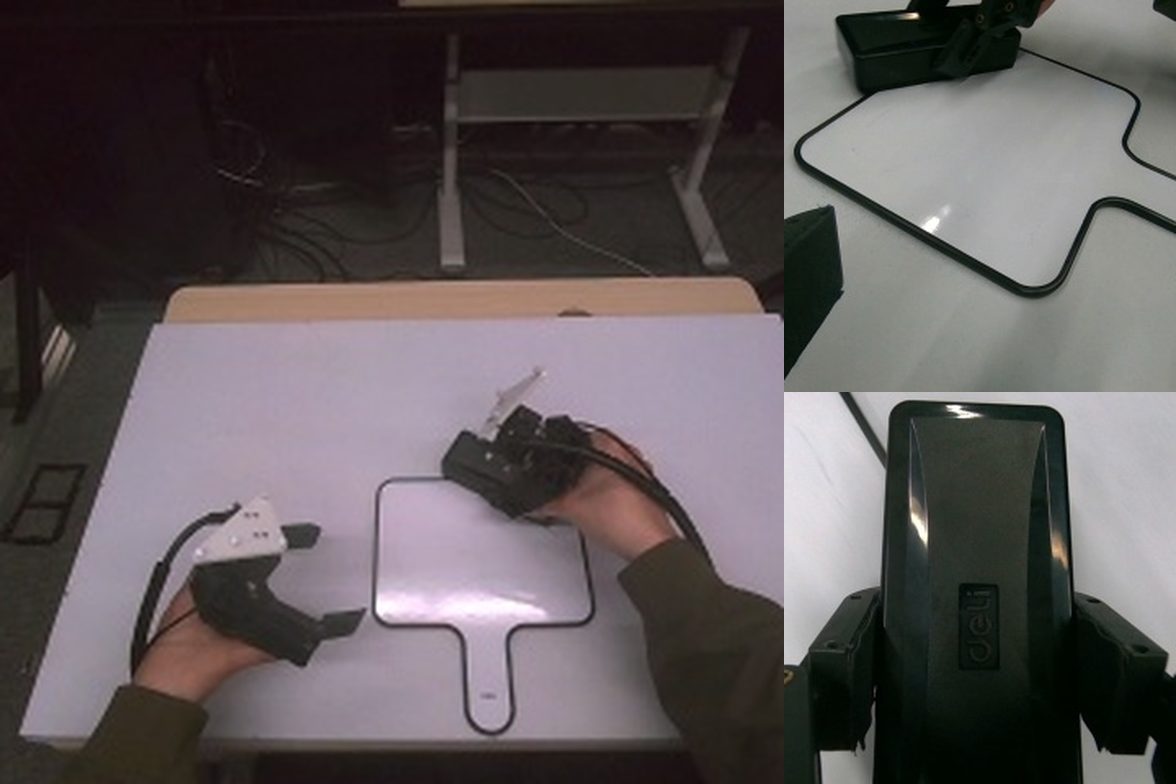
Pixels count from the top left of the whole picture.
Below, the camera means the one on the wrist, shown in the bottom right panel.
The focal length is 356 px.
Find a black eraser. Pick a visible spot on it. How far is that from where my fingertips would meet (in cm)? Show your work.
Where the fingertips would meet: pixel (961, 608), depth: about 11.2 cm
Black eraser: pixel (977, 595), depth: about 8.1 cm
Forward = object depth - fingertip depth = 8.1 - 11.2 = -3.1 cm
Right of the fingertips: about 0.1 cm
Down from the fingertips: about -0.5 cm
Distance = sqrt(forward^2 + right^2 + down^2) = sqrt((-3.1)^2 + 0.1^2 + (-0.5)^2) = 3.1 cm
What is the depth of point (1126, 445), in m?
0.15
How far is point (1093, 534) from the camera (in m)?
0.14
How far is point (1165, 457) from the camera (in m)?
0.15
